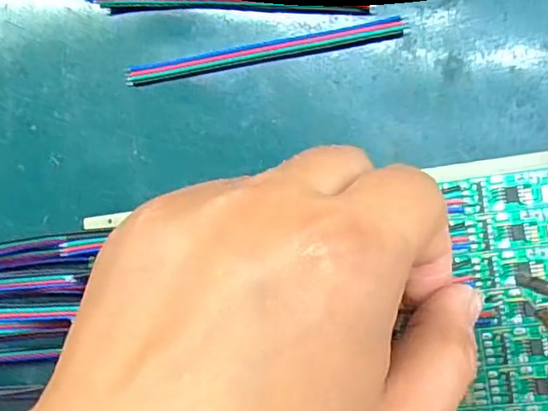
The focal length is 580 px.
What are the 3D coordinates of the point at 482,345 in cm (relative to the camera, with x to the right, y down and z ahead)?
(6.6, 4.4, 18.4)

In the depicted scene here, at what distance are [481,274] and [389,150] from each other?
4.9 centimetres

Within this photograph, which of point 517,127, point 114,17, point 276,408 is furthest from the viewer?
point 114,17

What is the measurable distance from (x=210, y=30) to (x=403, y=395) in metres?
0.14

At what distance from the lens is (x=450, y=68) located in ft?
0.62

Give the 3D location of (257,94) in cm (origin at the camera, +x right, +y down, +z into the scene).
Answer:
(-0.6, -3.8, 20.1)

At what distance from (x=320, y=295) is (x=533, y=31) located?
0.13m

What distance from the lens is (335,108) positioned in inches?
7.72

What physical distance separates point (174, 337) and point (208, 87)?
0.365 ft

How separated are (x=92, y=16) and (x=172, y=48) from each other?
0.109 feet

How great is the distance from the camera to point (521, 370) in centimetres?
18.1

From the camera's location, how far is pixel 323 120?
0.20 meters

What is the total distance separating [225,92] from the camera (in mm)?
202

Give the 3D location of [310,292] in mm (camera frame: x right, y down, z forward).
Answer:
(7, 16, 110)

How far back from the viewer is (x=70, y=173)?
21.3 centimetres

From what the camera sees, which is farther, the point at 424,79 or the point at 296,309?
the point at 424,79

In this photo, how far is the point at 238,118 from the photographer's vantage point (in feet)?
0.66

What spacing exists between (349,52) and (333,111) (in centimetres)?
2.1

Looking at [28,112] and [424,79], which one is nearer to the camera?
[424,79]

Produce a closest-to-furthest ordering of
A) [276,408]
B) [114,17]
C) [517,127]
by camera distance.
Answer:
1. [276,408]
2. [517,127]
3. [114,17]

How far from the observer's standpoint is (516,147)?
0.18 meters

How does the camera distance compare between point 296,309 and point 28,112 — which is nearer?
point 296,309

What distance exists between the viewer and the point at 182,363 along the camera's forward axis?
0.369 feet
